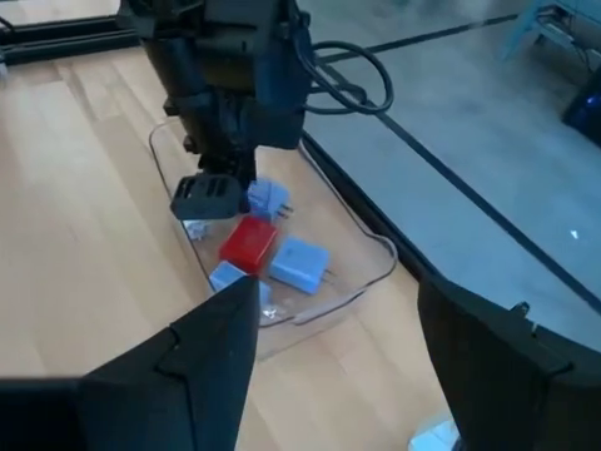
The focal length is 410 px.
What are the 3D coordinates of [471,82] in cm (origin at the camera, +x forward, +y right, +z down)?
(257.5, 109.8, -92.0)

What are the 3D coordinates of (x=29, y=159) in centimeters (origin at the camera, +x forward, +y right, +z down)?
(50.3, -33.5, -8.1)

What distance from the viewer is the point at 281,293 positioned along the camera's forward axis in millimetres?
453

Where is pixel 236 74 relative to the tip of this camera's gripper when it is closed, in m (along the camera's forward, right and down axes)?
(0.178, -0.058, -0.124)

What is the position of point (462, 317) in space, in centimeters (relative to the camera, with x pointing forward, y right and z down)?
(8.1, 3.3, 1.9)

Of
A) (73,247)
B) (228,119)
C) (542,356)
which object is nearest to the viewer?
(542,356)

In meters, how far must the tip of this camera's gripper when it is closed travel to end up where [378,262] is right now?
0.401

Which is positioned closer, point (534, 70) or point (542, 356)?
point (542, 356)

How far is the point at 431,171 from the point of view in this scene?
6.400 feet

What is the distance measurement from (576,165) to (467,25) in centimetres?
153.9

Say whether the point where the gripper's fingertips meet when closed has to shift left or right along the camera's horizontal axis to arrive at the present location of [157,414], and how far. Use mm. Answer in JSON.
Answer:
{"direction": "left", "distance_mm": 30}

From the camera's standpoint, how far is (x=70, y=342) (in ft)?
1.249

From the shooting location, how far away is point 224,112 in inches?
13.75

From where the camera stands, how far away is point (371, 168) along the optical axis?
1.875 metres

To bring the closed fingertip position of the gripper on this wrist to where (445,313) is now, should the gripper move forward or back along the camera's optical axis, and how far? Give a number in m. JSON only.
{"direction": "back", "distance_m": 0.019}

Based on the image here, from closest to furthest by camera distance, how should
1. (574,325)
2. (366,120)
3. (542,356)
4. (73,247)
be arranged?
(542,356), (73,247), (574,325), (366,120)

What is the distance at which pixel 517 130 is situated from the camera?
2324mm

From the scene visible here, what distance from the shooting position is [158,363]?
61mm

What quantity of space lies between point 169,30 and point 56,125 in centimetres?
34.0

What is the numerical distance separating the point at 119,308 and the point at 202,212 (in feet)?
0.487

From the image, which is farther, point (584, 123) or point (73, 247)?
point (584, 123)

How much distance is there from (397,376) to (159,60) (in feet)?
1.199

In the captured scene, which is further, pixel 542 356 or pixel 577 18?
pixel 577 18

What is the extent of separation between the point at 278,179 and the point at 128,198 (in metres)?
0.191

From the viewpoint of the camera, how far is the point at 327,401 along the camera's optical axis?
39.0 centimetres

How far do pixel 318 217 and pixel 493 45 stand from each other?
122.84 inches

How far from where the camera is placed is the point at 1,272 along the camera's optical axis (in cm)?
41.0
